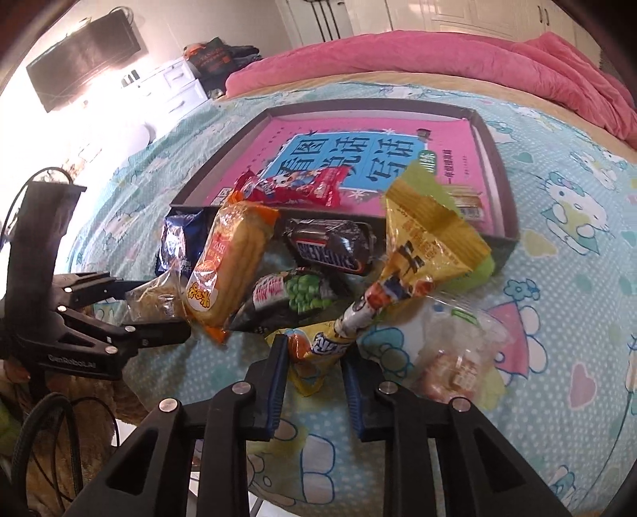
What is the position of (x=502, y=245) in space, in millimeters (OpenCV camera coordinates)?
(110, -19, 113)

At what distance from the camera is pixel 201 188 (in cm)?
24.7

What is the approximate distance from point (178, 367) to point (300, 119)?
1.153 feet

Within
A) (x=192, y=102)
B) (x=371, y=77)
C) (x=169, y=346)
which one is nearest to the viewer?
(x=169, y=346)

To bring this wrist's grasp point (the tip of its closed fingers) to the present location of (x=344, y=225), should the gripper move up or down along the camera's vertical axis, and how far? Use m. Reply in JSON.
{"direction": "up", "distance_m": 0.065}

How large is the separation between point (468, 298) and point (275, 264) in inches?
5.44

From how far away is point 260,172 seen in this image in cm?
25.4

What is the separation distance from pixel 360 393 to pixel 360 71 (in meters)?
0.66

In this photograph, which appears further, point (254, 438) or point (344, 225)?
point (344, 225)

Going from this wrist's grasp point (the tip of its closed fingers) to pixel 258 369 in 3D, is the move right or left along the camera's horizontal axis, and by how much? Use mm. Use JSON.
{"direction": "left", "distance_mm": 24}

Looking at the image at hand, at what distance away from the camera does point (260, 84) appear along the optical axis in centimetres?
52.4

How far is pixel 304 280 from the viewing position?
138 millimetres

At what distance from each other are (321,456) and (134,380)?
189 mm

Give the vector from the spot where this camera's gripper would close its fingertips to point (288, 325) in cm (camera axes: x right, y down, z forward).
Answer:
(-1.6, -0.9, 0.7)

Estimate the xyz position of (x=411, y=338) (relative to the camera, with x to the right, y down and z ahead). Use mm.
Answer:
(55, 35, 130)

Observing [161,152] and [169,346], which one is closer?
[169,346]

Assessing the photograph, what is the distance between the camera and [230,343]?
0.16 meters

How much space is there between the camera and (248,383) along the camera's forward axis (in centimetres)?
7.8

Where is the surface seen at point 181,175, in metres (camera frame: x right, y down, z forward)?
(-0.220, -0.169, 0.331)

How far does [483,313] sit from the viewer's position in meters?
0.12

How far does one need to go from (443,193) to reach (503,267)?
7.9 cm

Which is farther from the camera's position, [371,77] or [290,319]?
[371,77]

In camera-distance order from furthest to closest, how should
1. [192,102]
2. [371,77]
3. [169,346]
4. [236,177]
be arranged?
1. [192,102]
2. [371,77]
3. [236,177]
4. [169,346]

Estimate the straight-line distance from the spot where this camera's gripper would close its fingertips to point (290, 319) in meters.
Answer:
0.02

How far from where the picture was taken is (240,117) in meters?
0.40

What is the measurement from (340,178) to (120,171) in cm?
60.4

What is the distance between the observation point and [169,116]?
102.2cm
